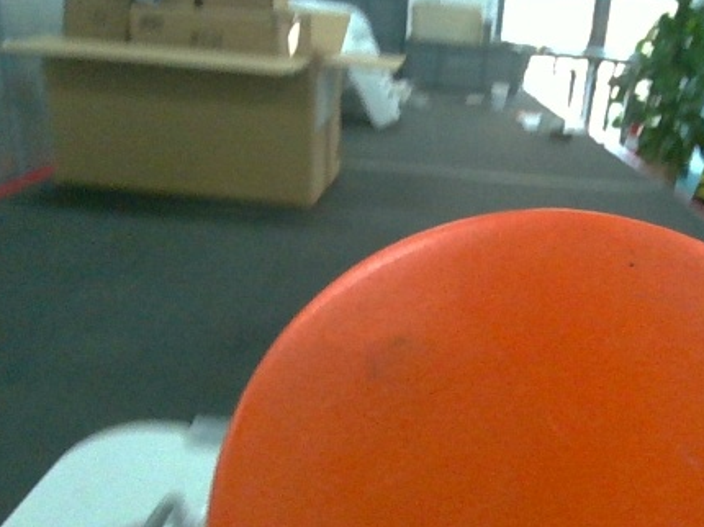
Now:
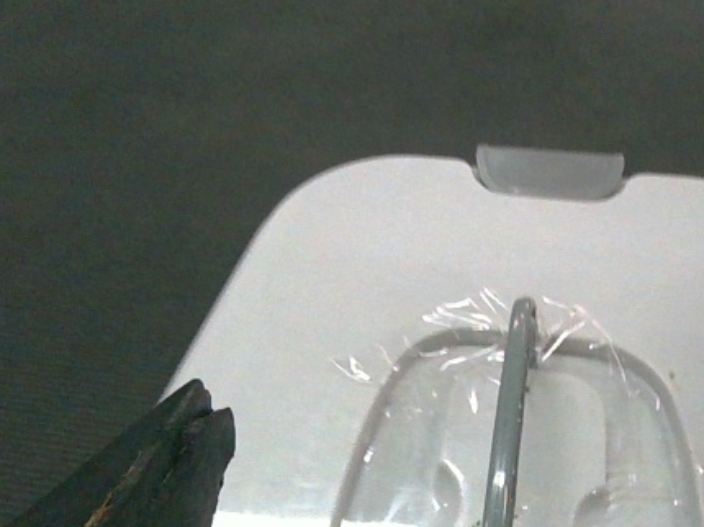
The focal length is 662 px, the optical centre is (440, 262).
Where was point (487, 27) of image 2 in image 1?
[238, 337]
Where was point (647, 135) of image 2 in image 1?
hidden
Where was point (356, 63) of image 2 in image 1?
[142, 361]
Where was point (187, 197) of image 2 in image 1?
[3, 453]
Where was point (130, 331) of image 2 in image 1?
out of view
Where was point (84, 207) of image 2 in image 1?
out of view
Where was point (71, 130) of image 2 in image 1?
out of view
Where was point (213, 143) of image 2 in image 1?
[29, 417]
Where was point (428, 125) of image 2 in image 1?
[177, 404]
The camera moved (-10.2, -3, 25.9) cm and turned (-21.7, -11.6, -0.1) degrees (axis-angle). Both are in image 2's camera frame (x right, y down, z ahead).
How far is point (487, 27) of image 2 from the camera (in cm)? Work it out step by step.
In image 1: (238, 337)
Lens distortion: small
Without the rotation = (238, 337) rotated by (21.7, 11.6, 0.1) degrees = (376, 83)
Shift in x = 376 - 487 = -111 px
Pixels from centre = 376 - 440 = -64 px
Depth = (focal length * move right - pixels from centre * move ahead) / shift = (662 * (-10.2) - (-64) * 25.9) / (-111) = (-6752.4 - (-1657.6)) / (-111) = -5094.8 / (-111) = 45.9 cm
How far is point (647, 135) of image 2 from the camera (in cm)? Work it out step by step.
In image 1: hidden, so can't triangulate
Estimated depth ~ 35.3 cm
